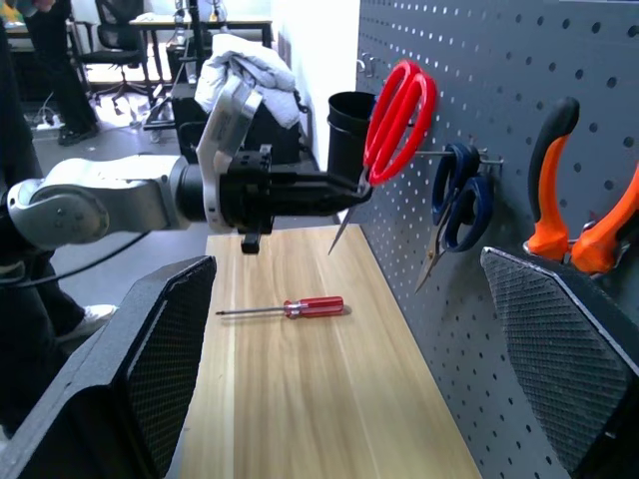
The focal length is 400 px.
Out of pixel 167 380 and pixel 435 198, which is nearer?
pixel 167 380

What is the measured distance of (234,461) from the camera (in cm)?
37.9

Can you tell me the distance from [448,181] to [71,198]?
0.992 ft

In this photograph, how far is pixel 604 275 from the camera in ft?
0.699

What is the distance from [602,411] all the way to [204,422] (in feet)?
1.379

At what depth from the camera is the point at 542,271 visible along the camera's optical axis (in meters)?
0.079

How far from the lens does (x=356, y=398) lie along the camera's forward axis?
1.439 feet

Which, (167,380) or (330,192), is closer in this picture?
(167,380)

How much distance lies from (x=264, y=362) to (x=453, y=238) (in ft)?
0.913

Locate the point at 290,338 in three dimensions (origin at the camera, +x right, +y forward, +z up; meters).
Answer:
(-0.032, 0.514, -0.130)

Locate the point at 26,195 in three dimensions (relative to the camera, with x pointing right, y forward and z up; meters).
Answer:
(-0.233, 0.316, 0.036)

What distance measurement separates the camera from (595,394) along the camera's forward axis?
0.211ft

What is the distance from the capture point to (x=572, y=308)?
2.75 inches

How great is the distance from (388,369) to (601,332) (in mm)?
435

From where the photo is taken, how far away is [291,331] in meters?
0.524

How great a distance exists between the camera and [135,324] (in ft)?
0.218

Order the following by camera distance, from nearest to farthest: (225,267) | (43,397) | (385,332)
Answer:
(43,397) → (385,332) → (225,267)

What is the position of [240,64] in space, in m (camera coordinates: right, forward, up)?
(-0.404, 2.132, 0.950)

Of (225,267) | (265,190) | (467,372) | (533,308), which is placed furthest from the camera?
(225,267)

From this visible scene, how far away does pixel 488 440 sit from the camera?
35.7cm

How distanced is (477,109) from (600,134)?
122 millimetres

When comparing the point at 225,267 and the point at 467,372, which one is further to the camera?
the point at 225,267
